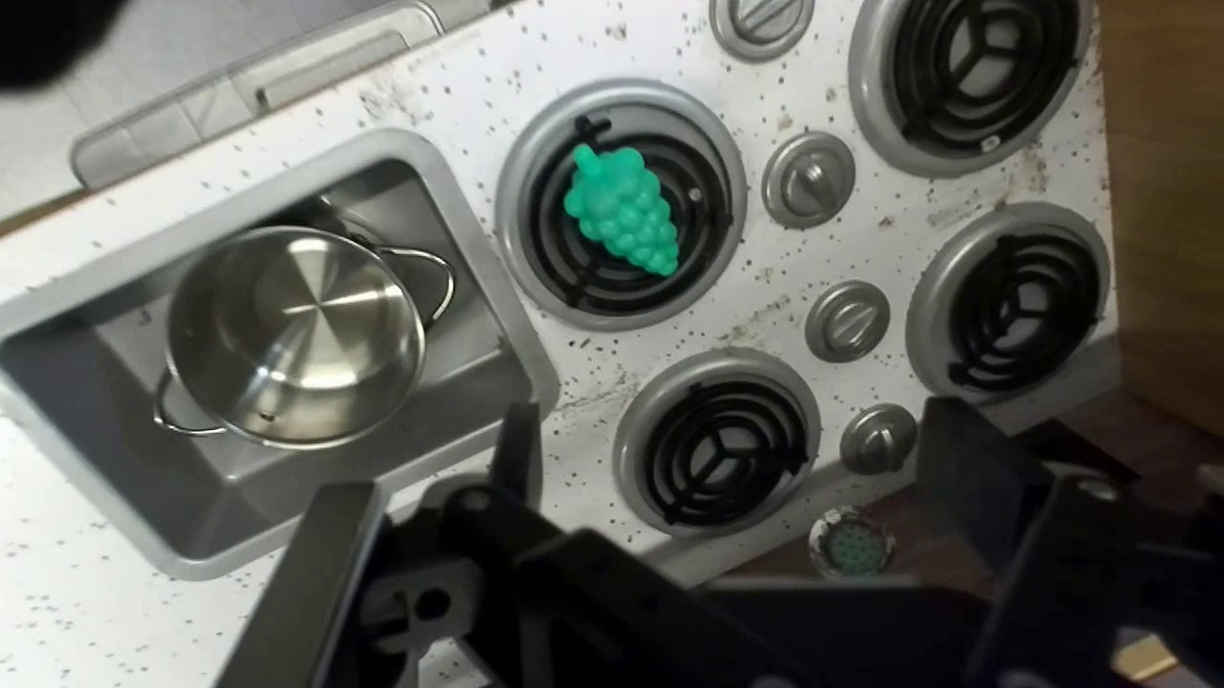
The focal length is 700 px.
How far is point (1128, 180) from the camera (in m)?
0.403
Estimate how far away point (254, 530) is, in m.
0.407
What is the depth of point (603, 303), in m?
0.367
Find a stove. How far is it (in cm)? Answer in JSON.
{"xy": [779, 272], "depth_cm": 39.4}
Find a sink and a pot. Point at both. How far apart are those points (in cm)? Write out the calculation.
Sink: pixel (115, 424), depth ≈ 39.0 cm
Pot: pixel (295, 335), depth ≈ 38.7 cm
Difference across the image ≈ 11.3 cm
Depth difference = 39.0 − 38.7 = 0.3 cm
Total distance = √(difference across the image² + depth difference²) = √(11.3² + 0.3²) = 11.3 cm
